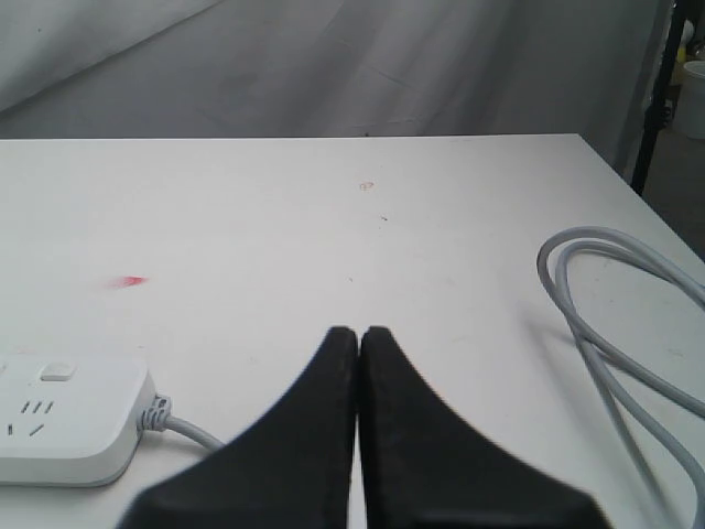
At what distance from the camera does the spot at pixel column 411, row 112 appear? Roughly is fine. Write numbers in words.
Ninety-six centimetres
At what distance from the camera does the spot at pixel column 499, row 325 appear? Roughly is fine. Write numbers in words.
Thirty-nine centimetres
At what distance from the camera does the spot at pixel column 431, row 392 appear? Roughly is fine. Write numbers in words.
Nine centimetres
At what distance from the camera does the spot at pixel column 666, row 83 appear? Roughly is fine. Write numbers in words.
Eighty-seven centimetres
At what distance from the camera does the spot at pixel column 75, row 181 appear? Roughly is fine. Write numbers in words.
Fifty-seven centimetres
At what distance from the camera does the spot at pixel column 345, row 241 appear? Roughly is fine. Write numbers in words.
Forty-eight centimetres
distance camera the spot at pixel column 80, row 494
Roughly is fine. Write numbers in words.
Twenty-eight centimetres
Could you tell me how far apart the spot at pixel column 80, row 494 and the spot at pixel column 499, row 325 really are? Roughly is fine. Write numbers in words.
Twenty-eight centimetres
